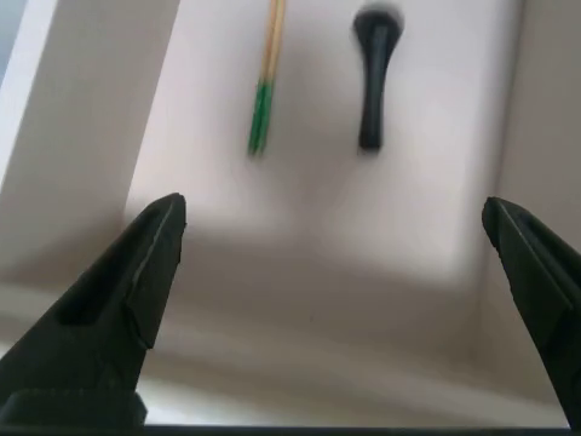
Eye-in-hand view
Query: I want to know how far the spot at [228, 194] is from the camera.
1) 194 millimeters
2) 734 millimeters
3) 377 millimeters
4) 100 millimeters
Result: 3) 377 millimeters
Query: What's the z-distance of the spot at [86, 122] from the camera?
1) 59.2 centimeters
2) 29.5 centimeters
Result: 2) 29.5 centimeters
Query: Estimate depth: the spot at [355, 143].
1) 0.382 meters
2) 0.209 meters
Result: 1) 0.382 meters
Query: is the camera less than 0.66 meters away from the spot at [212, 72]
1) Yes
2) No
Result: 1) Yes
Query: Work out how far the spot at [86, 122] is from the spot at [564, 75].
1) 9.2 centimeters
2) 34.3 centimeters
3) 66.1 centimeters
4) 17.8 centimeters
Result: 2) 34.3 centimeters
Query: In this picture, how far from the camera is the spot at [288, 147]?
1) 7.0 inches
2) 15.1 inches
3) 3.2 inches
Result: 2) 15.1 inches
